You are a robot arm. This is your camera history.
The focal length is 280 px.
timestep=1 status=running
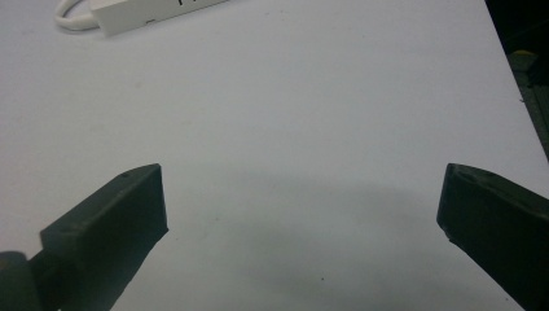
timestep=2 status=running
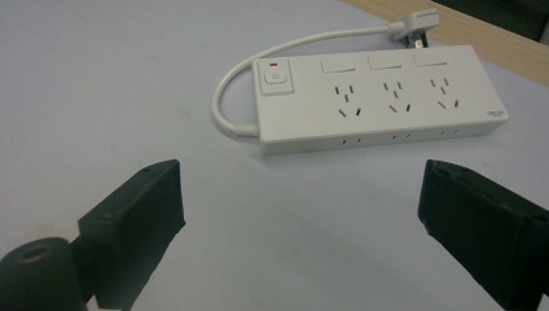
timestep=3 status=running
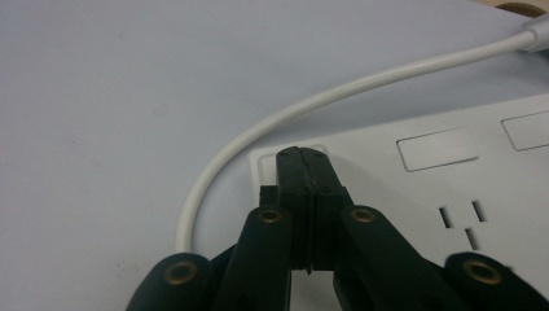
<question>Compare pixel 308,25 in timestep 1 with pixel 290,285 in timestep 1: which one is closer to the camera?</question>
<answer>pixel 290,285 in timestep 1</answer>
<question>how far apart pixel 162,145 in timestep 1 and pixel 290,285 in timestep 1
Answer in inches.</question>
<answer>4.2 inches</answer>
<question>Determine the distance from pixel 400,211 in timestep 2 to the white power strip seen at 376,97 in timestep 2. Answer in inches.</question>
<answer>3.8 inches</answer>
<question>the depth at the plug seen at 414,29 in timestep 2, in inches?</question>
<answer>10.5 inches</answer>
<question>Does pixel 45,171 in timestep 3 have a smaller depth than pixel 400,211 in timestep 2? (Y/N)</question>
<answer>Y</answer>
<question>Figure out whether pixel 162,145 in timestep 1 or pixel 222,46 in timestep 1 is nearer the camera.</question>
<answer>pixel 162,145 in timestep 1</answer>
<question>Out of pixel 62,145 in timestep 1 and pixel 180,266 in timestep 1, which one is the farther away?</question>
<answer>pixel 62,145 in timestep 1</answer>
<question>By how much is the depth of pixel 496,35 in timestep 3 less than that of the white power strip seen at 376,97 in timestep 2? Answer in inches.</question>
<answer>3.2 inches</answer>
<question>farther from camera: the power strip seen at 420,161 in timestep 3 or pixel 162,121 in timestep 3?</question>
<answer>pixel 162,121 in timestep 3</answer>
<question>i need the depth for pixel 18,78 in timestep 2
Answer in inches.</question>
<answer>10.4 inches</answer>
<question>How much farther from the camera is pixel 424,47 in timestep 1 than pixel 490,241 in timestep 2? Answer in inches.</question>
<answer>5.2 inches</answer>
